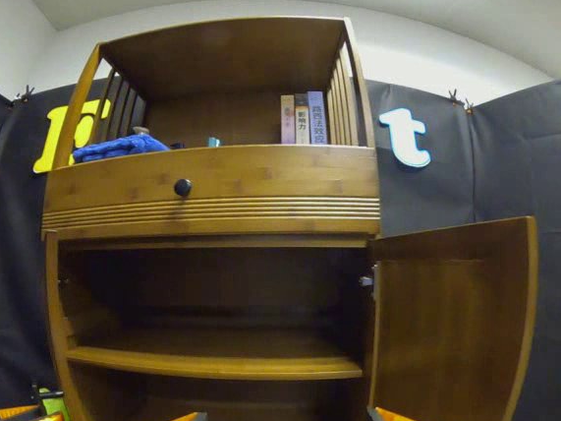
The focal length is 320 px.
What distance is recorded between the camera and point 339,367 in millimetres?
423

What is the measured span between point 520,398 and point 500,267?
0.987 metres

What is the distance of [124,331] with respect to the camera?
0.639m

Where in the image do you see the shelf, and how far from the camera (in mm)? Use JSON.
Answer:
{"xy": [216, 364], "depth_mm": 441}

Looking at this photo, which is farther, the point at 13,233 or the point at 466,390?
the point at 13,233

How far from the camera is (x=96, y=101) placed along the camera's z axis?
943mm

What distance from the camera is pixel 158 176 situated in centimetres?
45.7

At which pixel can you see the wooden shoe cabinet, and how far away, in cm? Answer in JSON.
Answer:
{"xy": [211, 207], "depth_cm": 44.6}

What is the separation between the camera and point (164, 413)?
0.634 meters

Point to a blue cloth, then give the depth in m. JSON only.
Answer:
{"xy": [118, 148], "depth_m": 0.513}

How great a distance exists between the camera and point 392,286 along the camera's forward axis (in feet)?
1.191

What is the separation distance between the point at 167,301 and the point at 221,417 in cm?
39.5

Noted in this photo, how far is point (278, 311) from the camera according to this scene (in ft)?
2.612

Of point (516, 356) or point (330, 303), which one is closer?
point (516, 356)

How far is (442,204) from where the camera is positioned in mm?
1051

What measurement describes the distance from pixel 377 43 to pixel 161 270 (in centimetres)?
141.2

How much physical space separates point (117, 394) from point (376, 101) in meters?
1.378

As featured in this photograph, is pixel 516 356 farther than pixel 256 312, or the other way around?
pixel 256 312

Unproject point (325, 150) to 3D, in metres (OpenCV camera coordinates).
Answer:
(0.067, -0.104, 0.468)

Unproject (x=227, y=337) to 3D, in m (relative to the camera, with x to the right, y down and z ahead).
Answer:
(-0.118, 0.309, 0.622)
